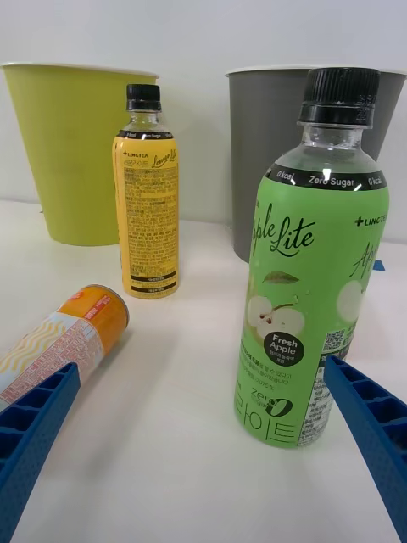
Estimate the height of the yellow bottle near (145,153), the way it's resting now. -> 202mm
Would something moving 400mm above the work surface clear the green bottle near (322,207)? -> yes
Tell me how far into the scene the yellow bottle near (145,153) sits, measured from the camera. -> 294mm
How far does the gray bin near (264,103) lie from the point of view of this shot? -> 347mm
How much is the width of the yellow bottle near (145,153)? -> 59mm
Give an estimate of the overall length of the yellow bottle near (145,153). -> 204mm
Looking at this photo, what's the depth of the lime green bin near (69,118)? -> 400mm
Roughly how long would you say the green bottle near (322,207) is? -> 202mm
